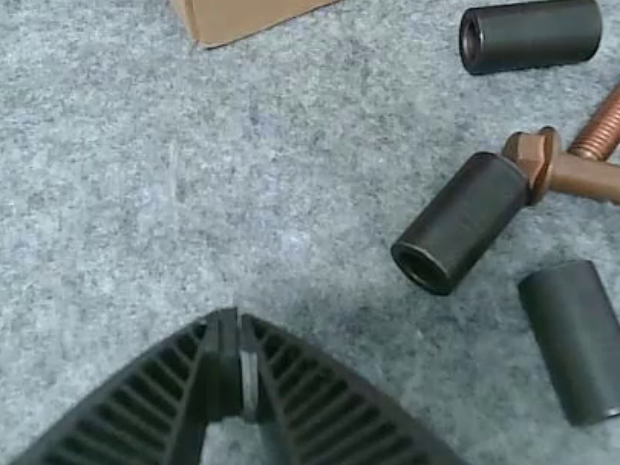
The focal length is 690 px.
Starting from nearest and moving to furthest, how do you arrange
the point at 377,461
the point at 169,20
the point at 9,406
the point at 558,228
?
the point at 377,461
the point at 9,406
the point at 558,228
the point at 169,20

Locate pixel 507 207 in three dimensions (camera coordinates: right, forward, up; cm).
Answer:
(4.7, 16.8, 0.6)

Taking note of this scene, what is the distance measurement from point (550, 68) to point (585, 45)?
1.3 centimetres

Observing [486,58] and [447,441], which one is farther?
[486,58]

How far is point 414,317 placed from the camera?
17.2 cm

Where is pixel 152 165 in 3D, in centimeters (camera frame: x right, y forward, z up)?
(-4.3, 18.6, 1.8)

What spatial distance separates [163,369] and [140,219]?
7.6 centimetres

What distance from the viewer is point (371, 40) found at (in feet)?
0.674

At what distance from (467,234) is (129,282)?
84mm

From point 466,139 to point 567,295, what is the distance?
0.054 metres

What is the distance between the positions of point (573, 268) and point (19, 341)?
0.433 ft

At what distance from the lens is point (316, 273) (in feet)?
0.575

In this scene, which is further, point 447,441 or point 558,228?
point 558,228

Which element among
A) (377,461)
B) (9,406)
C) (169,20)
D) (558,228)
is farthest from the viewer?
(169,20)

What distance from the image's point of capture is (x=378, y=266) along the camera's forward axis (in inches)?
6.95

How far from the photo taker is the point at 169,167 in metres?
0.186

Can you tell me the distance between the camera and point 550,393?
0.543 feet

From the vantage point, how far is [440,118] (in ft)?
0.639

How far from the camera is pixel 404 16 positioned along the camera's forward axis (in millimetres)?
209

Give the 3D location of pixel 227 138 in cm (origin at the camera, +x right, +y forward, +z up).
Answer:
(-2.3, 19.0, 2.6)

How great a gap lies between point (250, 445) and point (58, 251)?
6.9 cm

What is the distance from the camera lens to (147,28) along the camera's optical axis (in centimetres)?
20.5
